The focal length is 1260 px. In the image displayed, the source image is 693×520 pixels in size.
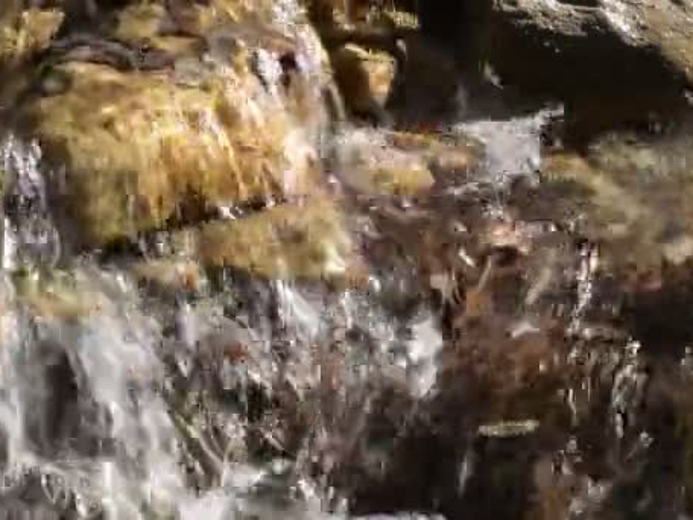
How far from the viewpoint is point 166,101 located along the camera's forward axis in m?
5.04

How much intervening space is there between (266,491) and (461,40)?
2.99 metres

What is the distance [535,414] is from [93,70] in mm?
2300

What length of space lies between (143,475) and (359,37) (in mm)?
2918

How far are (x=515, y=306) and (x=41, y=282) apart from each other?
5.78 feet

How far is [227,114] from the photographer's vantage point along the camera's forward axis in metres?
5.21

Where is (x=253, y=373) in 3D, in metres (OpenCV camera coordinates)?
(-0.33, 0.41, 4.51)

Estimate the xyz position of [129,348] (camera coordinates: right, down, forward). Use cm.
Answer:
(-77, 31, 446)

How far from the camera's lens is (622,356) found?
179 inches

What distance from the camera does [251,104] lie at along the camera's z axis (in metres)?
5.36

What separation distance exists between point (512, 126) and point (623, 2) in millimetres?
878

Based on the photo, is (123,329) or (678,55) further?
(678,55)

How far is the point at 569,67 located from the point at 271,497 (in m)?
2.92

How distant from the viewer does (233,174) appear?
5046 millimetres

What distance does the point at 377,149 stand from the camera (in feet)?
18.9

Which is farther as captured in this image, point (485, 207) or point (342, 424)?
point (485, 207)

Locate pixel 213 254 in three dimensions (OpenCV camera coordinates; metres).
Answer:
(-0.50, -0.02, 4.75)

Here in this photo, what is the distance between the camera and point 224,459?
4.41 m

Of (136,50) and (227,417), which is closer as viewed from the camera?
(227,417)

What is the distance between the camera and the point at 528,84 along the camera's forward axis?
6.31m

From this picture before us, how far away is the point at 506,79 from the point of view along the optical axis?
20.8 feet
